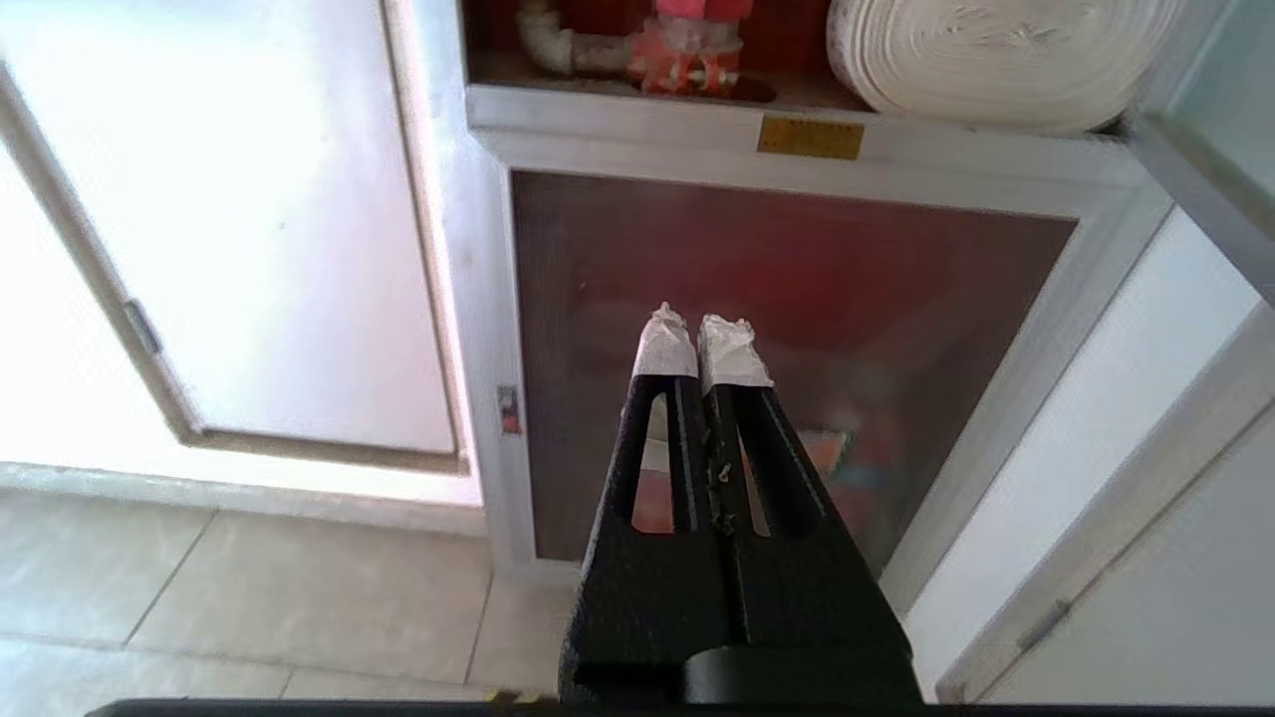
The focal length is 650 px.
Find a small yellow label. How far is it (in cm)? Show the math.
Location: (808, 137)
Edges: (760, 133), (860, 142)
Apparent span = √((860 - 760)² + (142 - 133)²) = 100 px
Physical span ≈ 9.3 cm
Distance = focal length × physical span / apparent span = 650 × 9.3 / 100 = 60.5 cm
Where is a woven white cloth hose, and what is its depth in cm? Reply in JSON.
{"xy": [1029, 66], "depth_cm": 58.1}
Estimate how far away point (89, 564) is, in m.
1.225
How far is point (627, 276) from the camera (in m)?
0.711
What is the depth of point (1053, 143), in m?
0.586
